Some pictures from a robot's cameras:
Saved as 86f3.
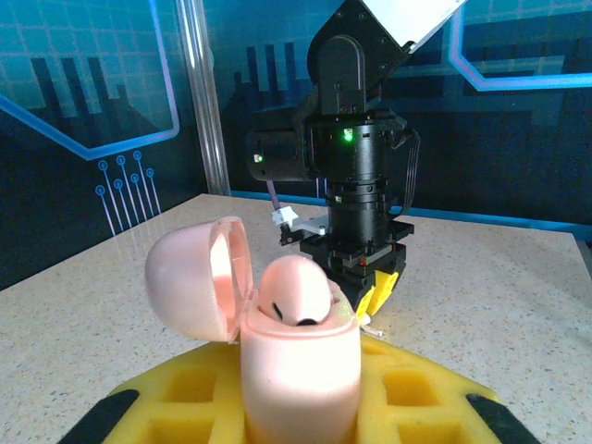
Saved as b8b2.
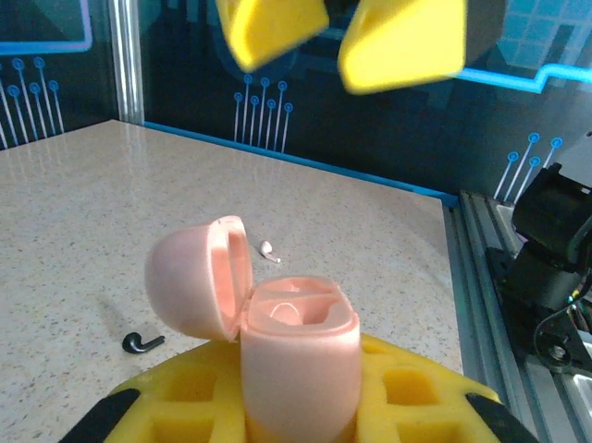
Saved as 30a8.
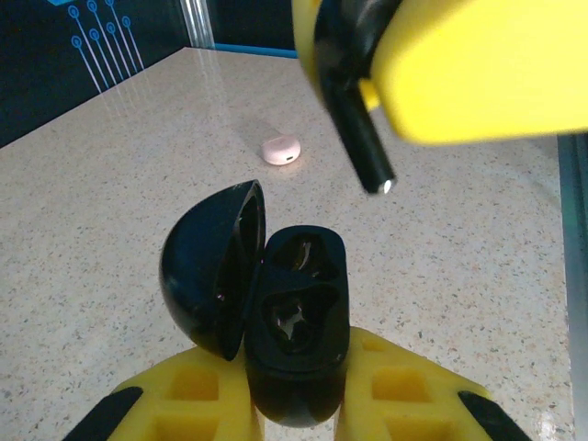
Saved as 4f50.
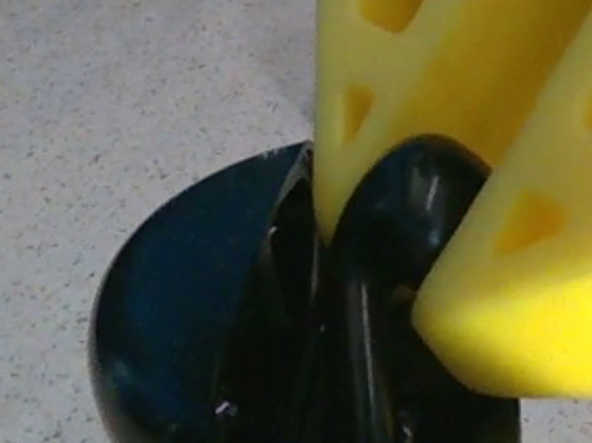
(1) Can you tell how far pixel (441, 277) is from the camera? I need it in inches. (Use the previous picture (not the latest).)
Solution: 12 inches
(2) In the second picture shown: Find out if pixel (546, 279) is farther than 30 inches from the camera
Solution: nope
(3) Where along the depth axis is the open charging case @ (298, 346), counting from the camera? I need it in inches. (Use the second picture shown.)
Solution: 2 inches
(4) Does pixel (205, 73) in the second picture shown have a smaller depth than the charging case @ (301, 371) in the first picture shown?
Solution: nope
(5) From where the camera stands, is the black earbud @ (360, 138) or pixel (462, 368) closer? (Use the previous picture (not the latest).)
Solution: the black earbud @ (360, 138)
